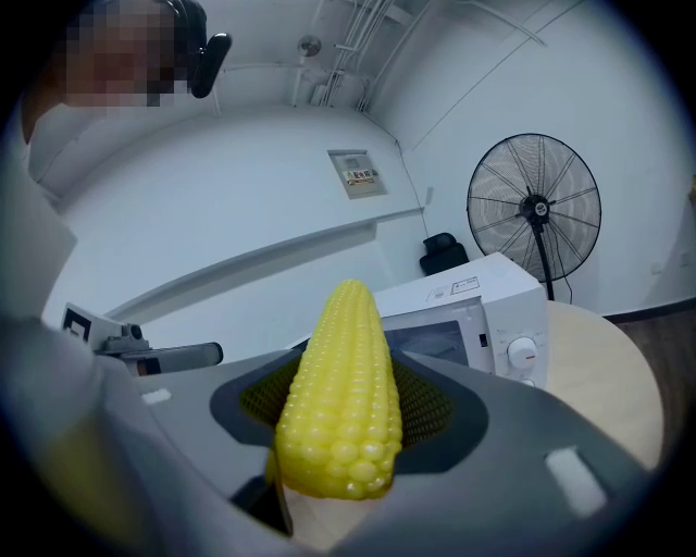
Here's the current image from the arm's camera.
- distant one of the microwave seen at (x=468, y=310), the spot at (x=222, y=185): The spot at (x=222, y=185).
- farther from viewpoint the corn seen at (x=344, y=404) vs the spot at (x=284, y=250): The spot at (x=284, y=250).
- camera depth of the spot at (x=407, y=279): 138 cm.
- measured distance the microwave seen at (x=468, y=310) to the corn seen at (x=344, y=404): 23 cm.
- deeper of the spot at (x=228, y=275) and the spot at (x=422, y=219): The spot at (x=422, y=219).
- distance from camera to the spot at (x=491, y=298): 16 cm.
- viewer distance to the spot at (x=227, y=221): 91 cm.
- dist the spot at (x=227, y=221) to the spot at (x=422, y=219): 170 cm.
